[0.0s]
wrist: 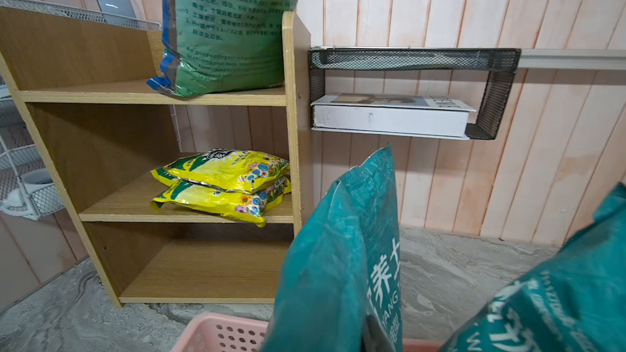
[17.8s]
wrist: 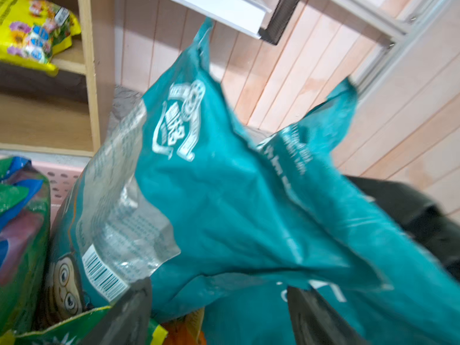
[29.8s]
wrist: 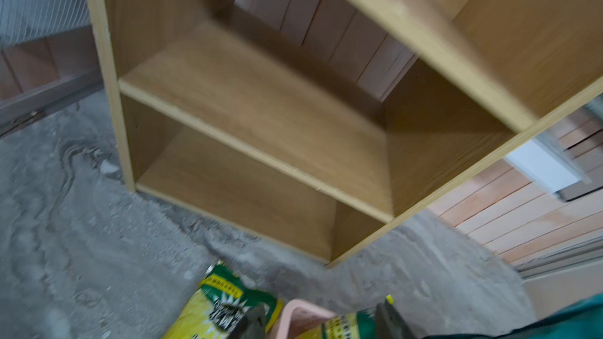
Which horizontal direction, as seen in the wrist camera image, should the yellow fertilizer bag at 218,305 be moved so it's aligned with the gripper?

Right

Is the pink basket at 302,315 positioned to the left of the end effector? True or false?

True

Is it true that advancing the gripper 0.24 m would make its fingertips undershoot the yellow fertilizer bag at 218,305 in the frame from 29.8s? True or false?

False

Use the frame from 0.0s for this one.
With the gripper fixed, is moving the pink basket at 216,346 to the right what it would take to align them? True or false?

True

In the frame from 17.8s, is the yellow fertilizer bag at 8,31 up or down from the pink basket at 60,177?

Up

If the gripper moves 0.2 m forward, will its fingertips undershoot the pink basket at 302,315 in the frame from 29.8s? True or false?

False

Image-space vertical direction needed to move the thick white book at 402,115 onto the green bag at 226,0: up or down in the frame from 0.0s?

Up

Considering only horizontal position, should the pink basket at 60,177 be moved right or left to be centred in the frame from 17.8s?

Right

